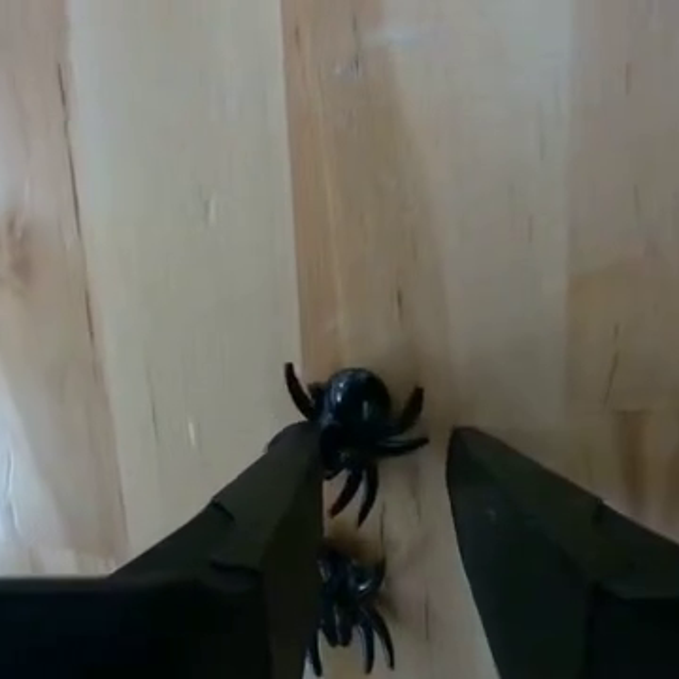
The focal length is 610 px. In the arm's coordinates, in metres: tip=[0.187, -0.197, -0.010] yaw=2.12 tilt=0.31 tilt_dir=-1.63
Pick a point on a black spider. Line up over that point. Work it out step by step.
Black spider: at (351, 410)
Spot straight below the gripper: (390, 451)
Error right in the image ≈ -0.007 m
Error up in the image ≈ 0.008 m
Image right, in the arm's axes = (cos(yaw), sin(yaw)) = (cos(2.12), sin(2.12)) = (-0.522, 0.853)
Image up, in the arm's axes = (-sin(yaw), cos(yaw)) = (-0.853, -0.522)
Move = error right × image right + error up × image up = -0.007 × (-0.522, 0.853) + 0.008 × (-0.853, -0.522) = (-0.003, -0.010) m
Goal = tip + move = (0.187, -0.197) + (-0.003, -0.010) = (0.184, -0.207) m
Length of the move = √((-0.003)² + (-0.010)²) = 0.010 m
Lined up already (within 0.02 m)? 0.010 < 0.02, so yes
